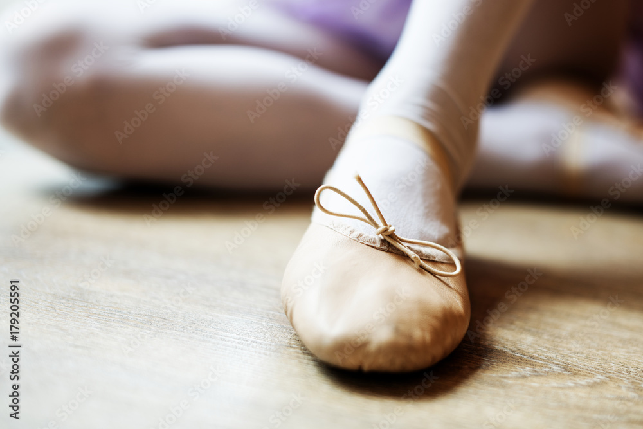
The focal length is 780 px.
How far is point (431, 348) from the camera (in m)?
0.273
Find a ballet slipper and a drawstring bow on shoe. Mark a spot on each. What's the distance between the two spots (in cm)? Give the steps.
Ballet slipper: pixel (376, 289), depth ≈ 28.2 cm
Drawstring bow on shoe: pixel (388, 229), depth ≈ 30.0 cm
Difference in the image plane ≈ 2.2 cm
Depth difference = 30.0 - 28.2 = 1.8 cm
Straight-line distance = sqrt(difference in the image plane^2 + depth difference^2) = sqrt(2.2^2 + 1.8^2) = 2.8 cm
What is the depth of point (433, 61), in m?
0.367
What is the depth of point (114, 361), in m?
0.276
